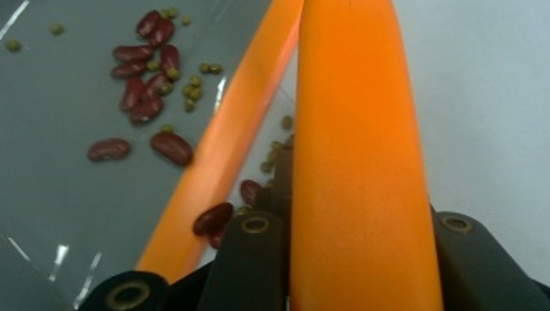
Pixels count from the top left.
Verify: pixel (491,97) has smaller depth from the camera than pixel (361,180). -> Nope.
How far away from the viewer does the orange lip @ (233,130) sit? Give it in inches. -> About 5.7 inches.
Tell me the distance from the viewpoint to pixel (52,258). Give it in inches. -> About 5.3 inches.
